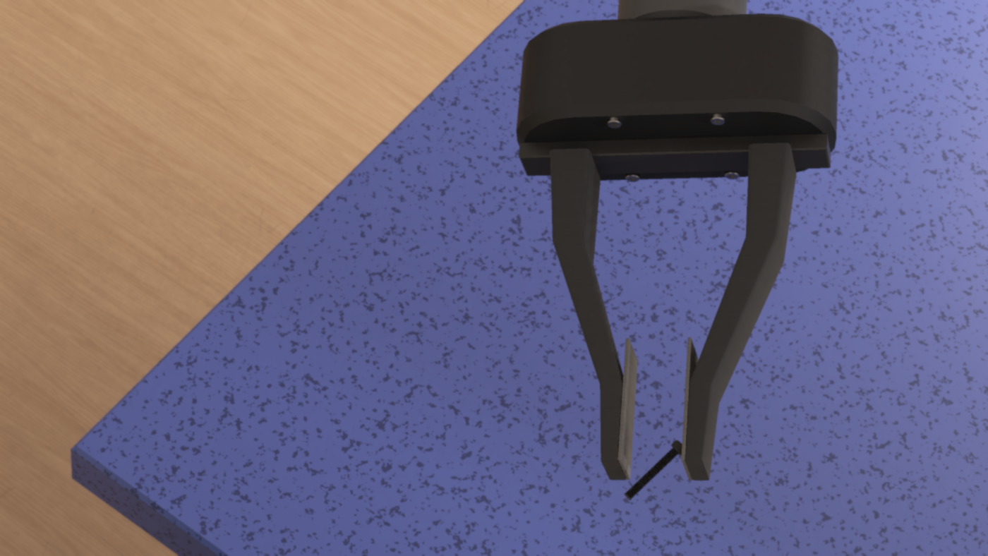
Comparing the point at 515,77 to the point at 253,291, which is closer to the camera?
the point at 253,291

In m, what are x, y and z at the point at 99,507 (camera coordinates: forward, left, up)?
(1.955, 0.326, -0.190)

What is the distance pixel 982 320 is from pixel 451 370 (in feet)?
0.87

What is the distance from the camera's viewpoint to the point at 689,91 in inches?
30.11

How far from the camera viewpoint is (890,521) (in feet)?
3.54

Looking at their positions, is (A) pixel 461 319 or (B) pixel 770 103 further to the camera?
(A) pixel 461 319

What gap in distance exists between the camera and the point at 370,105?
223.5 cm

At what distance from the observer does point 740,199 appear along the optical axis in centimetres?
117.6

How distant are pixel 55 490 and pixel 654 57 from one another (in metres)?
1.28

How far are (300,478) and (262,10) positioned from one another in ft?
4.22

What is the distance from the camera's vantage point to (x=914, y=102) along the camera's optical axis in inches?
48.31

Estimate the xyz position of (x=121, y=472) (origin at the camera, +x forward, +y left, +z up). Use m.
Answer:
(1.044, 0.165, -0.086)

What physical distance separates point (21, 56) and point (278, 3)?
9.97 inches

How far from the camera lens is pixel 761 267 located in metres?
0.75

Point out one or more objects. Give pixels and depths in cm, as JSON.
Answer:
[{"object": "bolt", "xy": [655, 470], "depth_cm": 73.6}]

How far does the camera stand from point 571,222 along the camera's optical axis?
0.77 m

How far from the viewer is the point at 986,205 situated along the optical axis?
119.3 centimetres

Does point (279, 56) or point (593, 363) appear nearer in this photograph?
point (593, 363)
